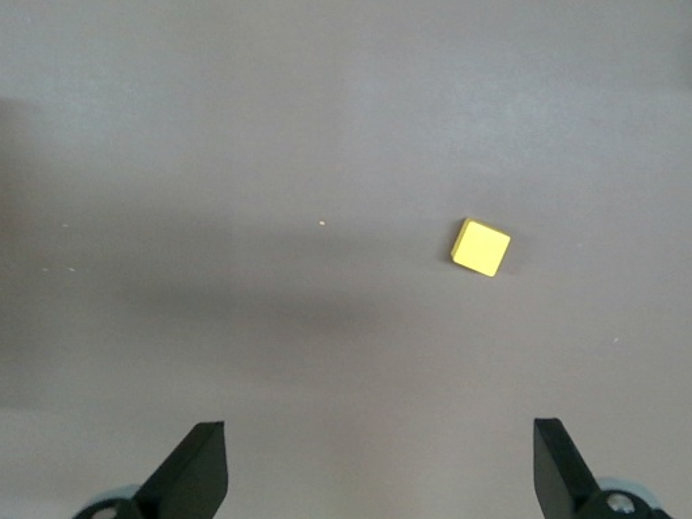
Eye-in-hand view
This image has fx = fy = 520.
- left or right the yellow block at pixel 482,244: Right
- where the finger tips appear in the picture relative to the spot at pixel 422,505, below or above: Above
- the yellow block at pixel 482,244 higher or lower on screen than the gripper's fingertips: Higher
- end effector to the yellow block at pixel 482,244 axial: 43 cm
